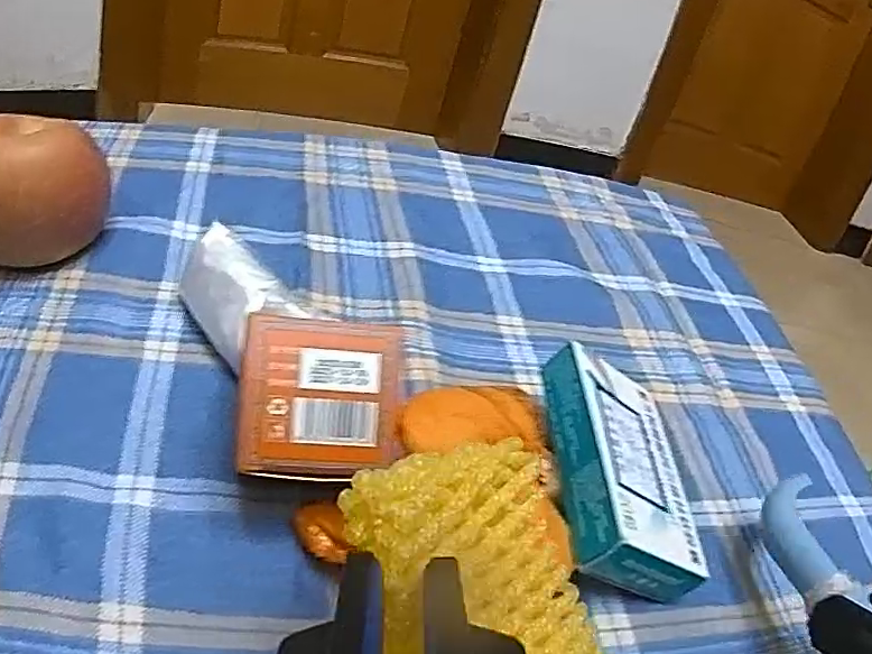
Operator: To pass between the apple @ x=33, y=206 and the white wrapper @ x=229, y=285 without going around either, which side of the white wrapper @ x=229, y=285 should the fingers skim past, left or right?
Robot: left
Operator: If the robot grabbed the white wrapper @ x=229, y=285 when it meant to grab the apple @ x=33, y=206, did it err to the left or right?
Robot: right
